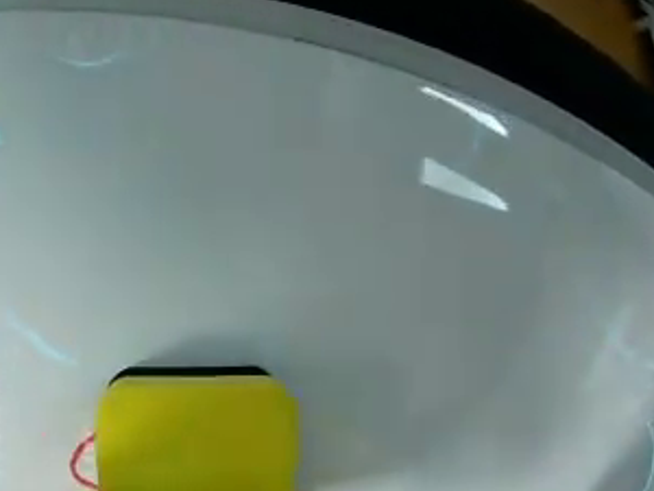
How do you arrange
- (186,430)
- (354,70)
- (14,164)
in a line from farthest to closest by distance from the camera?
(354,70) → (14,164) → (186,430)

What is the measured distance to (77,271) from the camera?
0.384 feet

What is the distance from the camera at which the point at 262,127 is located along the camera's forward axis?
141mm

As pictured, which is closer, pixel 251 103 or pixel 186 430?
pixel 186 430

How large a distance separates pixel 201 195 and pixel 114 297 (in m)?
0.040

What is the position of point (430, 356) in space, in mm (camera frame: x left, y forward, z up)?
(-36, 149, -35)

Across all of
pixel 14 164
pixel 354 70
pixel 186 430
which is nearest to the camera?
pixel 186 430

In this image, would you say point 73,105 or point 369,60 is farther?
point 369,60

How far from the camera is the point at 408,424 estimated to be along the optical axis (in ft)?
0.470

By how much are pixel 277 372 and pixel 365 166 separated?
2.78 inches

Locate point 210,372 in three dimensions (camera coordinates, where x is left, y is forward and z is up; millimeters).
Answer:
(31, 118, -34)

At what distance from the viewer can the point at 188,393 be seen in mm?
94

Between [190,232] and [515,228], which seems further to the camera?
[515,228]

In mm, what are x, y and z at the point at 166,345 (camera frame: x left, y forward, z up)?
(45, 122, -28)

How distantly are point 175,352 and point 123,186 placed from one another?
5.1 centimetres

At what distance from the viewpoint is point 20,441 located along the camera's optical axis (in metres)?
0.104

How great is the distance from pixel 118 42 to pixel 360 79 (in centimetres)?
8.2

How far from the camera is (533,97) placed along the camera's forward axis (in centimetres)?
18.2

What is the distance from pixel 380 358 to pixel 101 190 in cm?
10.0

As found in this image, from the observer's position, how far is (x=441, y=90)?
0.165 meters

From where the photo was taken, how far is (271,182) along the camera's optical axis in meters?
0.139

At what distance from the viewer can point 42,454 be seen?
0.345 ft

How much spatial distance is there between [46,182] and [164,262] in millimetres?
44
